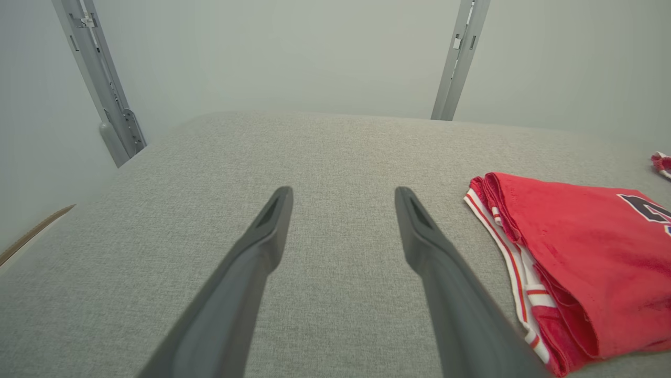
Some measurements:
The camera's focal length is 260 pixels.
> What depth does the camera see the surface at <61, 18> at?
53.9 centimetres.
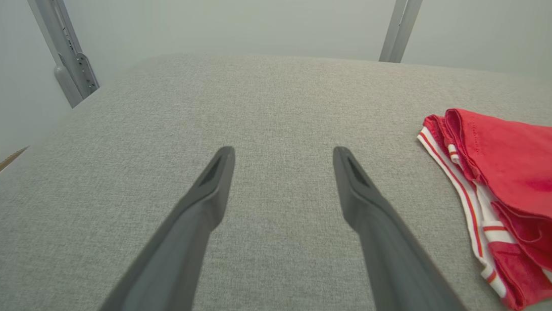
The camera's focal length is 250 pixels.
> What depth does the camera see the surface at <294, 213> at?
20.6 centimetres.
